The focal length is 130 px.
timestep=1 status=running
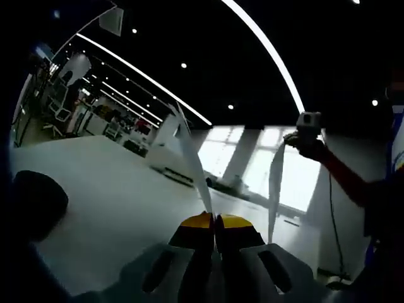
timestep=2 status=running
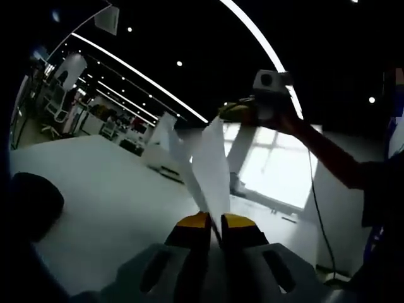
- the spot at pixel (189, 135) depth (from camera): 595 cm
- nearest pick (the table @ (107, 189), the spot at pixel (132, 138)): the table @ (107, 189)
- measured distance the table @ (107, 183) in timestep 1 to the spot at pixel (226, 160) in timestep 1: 374 cm
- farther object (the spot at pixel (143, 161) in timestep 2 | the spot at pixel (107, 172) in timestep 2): the spot at pixel (143, 161) in timestep 2
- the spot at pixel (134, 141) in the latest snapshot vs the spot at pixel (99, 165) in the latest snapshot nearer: the spot at pixel (99, 165) in the latest snapshot
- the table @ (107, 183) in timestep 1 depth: 22 cm
